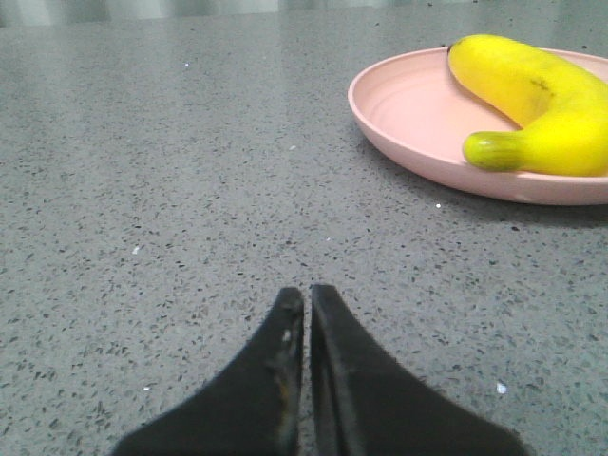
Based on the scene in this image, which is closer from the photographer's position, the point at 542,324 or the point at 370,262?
the point at 542,324

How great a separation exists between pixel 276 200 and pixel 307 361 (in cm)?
10.5

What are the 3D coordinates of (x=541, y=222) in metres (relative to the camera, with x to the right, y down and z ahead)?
(0.112, 0.007, 0.225)

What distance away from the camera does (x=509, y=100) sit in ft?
0.929

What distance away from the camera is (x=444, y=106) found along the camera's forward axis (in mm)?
329

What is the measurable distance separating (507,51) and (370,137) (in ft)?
0.370

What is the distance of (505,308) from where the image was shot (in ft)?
0.590

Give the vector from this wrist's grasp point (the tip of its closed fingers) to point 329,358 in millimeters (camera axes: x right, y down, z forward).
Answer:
(5, -8, -37)

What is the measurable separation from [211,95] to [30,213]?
17.3 centimetres

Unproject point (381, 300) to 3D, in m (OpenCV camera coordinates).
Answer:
(0.030, 0.036, 0.183)

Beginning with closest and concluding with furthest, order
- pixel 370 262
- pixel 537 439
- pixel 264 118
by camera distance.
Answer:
pixel 537 439
pixel 370 262
pixel 264 118

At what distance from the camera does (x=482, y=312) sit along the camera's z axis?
0.178 m

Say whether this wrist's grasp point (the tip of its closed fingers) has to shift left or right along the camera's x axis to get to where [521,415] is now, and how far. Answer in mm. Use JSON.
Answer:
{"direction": "right", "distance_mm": 66}

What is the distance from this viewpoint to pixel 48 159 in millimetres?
283

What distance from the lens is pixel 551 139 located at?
7.96 inches

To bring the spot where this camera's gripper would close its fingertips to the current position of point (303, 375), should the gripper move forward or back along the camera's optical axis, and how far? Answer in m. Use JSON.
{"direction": "back", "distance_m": 0.020}

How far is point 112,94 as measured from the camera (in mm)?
370

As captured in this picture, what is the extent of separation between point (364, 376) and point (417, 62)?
317 millimetres

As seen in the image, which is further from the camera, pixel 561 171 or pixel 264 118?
pixel 264 118

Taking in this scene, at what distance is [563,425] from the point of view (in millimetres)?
141

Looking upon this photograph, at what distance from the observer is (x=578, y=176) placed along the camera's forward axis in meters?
0.206

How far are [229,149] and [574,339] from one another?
0.676 ft

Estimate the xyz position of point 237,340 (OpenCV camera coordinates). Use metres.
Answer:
(-0.024, 0.047, 0.168)

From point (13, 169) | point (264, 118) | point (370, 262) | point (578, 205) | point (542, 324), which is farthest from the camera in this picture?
point (264, 118)

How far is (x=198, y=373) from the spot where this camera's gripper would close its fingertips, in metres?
0.058

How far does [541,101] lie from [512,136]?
67mm

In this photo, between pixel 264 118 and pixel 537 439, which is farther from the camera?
pixel 264 118
